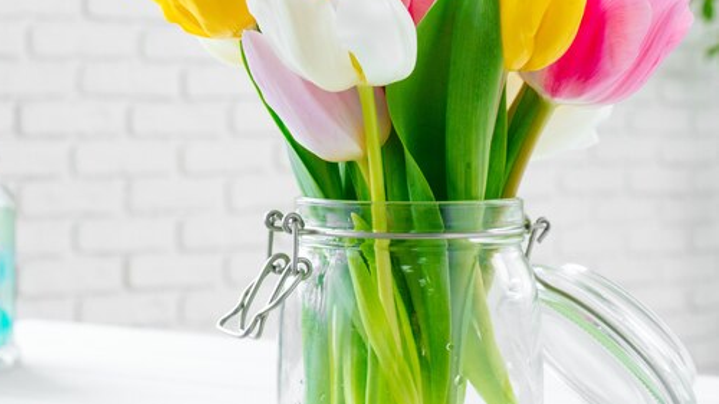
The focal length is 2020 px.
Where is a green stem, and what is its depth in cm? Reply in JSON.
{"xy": [377, 200], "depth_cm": 84.7}
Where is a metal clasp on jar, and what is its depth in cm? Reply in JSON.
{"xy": [302, 265], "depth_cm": 86.5}
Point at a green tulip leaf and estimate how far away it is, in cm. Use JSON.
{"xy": [473, 79], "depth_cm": 83.8}
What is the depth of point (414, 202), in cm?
84.7
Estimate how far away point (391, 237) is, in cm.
84.1
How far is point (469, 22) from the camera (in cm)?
83.4
